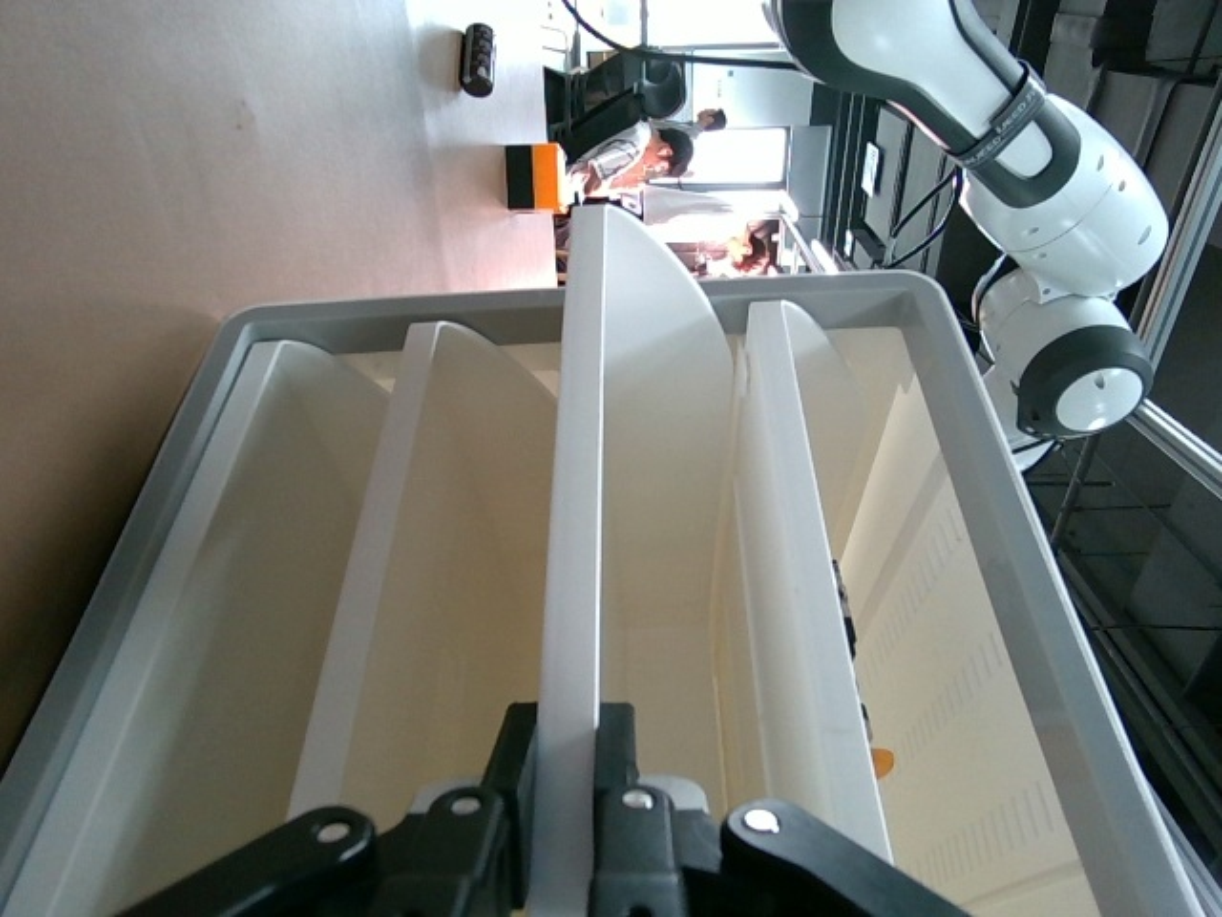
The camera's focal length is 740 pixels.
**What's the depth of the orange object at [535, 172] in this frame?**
Depth: 90.6 cm.

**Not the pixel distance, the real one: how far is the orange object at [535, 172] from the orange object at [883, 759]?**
Just about 82.1 cm.

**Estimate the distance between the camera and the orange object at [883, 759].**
About 25.7 cm.

